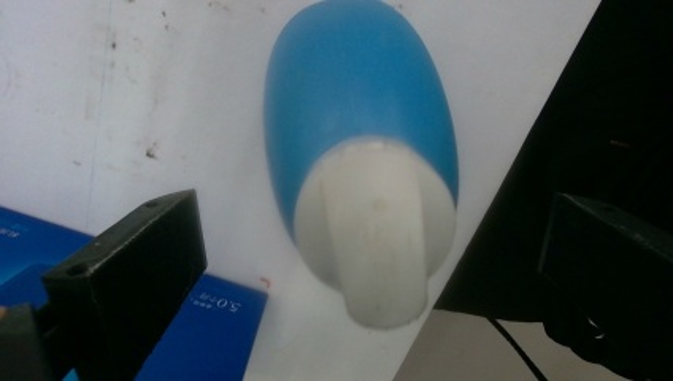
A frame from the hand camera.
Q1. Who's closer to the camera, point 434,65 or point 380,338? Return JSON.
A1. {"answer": "point 434,65"}

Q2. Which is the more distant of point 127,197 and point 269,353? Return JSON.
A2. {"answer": "point 269,353"}

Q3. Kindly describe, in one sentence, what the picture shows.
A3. The picture shows a blue bottle with a white cap on a marked white surface between two dark gripper jaws, with a flat blue printed item at the lower left and a black area to the right.

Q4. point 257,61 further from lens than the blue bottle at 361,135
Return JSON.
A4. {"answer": true}

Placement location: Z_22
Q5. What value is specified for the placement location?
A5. Z_22

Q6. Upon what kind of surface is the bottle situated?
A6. The bottle is situated on a flat white surface bearing some small dark marks.

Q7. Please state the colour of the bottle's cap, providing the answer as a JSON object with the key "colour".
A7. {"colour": "white"}

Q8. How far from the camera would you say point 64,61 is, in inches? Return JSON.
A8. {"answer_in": 9.2}

